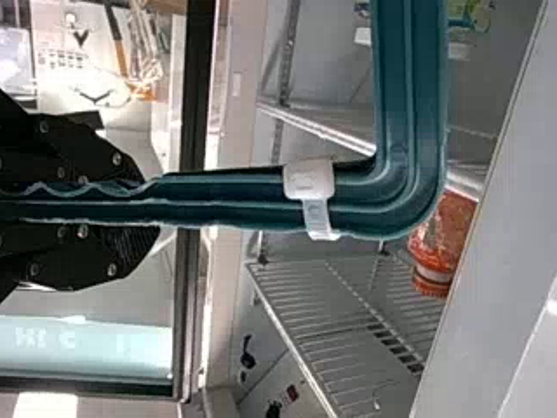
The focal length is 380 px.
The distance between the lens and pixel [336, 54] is 24.1 inches.
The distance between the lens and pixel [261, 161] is 25.0 inches.
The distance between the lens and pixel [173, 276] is 27.7 inches.
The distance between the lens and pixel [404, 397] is 17.1 inches.
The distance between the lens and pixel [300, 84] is 23.8 inches.
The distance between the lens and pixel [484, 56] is 21.6 inches.
